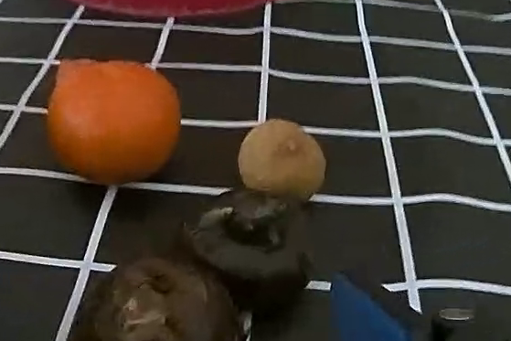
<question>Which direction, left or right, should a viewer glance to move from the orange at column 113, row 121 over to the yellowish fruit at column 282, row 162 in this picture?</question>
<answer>Right</answer>
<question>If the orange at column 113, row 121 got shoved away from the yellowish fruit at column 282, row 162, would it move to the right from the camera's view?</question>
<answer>No</answer>
